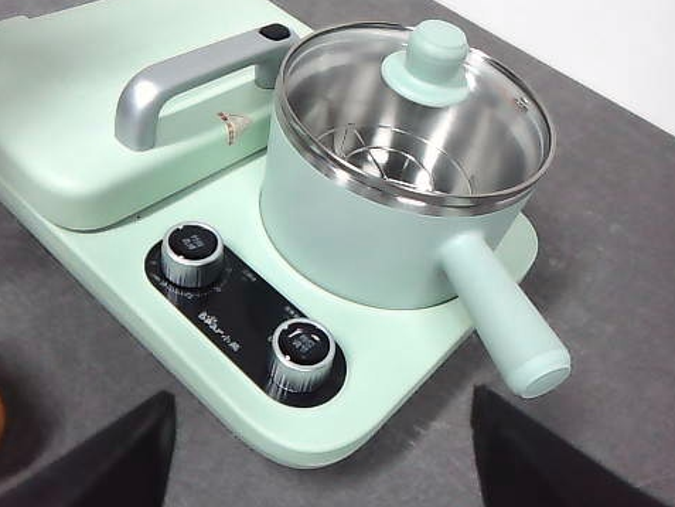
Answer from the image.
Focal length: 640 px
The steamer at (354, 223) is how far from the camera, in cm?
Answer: 32.7cm.
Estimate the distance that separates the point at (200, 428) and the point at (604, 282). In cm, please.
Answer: 33.5cm.
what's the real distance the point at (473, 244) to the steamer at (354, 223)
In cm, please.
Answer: 6.2cm.
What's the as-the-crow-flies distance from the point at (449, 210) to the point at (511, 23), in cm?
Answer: 51.6cm.
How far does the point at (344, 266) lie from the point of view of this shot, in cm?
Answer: 35.2cm.
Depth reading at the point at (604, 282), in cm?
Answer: 51.0cm.
